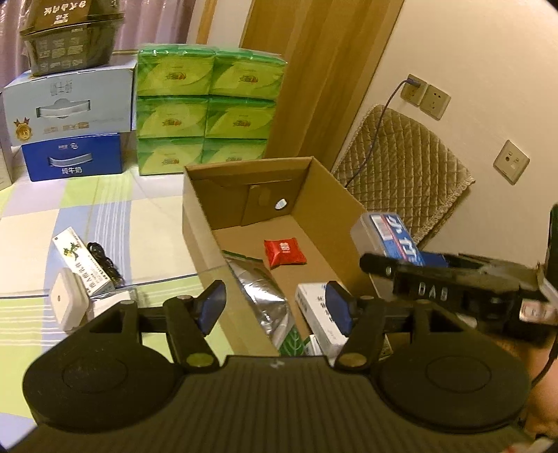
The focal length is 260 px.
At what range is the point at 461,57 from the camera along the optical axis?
0.49 meters

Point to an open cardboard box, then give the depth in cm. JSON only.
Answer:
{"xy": [199, 223], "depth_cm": 27.8}

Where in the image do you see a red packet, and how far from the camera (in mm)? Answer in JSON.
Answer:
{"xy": [284, 252], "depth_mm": 398}

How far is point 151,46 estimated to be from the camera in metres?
0.32

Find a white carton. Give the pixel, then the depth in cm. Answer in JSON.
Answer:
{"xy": [316, 310], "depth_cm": 30.2}

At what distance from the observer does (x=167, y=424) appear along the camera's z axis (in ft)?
0.12

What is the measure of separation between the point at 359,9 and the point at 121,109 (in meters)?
0.72

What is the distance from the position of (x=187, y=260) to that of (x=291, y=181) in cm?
20.8

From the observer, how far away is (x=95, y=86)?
311 mm

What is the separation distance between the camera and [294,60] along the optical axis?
0.63m

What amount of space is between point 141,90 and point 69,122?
0.494 feet

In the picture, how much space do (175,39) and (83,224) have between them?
1.18 meters

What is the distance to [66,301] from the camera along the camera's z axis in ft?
0.69

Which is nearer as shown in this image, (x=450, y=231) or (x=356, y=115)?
(x=450, y=231)

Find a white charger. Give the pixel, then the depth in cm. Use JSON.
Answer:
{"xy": [66, 303], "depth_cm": 21.1}

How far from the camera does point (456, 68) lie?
0.52 m

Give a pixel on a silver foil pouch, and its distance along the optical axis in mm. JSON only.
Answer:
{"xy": [260, 289], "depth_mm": 308}

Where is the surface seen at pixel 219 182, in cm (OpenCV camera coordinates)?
(-8.0, -5.5, 35.1)

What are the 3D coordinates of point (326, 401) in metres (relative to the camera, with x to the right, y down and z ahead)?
(0.011, 0.039, 0.046)

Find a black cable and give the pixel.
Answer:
(105, 258)

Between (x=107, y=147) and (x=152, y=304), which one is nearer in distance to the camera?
(x=152, y=304)

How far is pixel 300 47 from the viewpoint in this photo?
607 millimetres
